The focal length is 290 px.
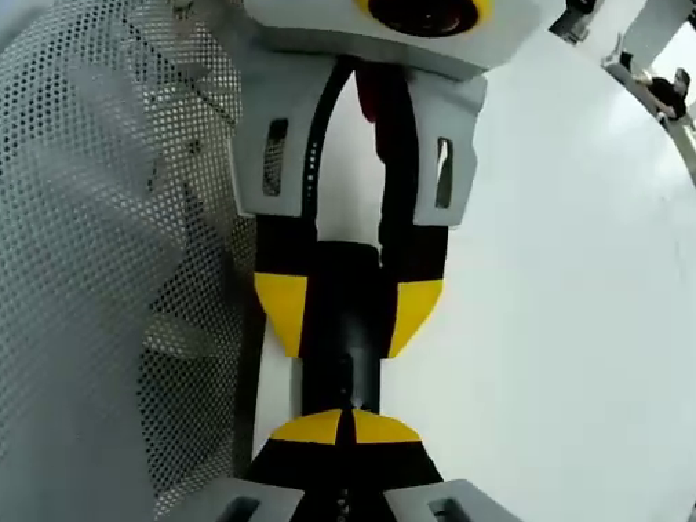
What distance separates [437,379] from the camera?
14.4cm

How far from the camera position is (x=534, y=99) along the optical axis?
247mm

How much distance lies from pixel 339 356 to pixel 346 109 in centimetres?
17.2

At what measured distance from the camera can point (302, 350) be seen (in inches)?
4.74

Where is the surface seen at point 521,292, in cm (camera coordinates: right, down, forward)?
(11.4, 2.0, 16.6)

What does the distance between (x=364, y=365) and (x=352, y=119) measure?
0.17 m

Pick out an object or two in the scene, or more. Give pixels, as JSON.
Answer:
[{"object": "mesh", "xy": [51, 329]}]

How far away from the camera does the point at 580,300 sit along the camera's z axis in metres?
0.17

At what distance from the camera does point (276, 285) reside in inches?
4.11

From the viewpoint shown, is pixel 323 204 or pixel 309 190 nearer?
pixel 309 190

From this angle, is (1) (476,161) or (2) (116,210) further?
(2) (116,210)

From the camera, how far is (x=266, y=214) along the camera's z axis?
0.311 feet

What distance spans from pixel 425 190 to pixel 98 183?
17.4 centimetres

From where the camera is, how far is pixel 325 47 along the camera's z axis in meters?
0.07

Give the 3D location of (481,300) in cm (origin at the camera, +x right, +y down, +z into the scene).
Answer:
(8.0, 2.4, 16.1)

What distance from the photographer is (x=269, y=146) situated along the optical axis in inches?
3.47

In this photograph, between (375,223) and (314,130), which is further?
(375,223)

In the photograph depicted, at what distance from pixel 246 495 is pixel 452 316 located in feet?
0.46
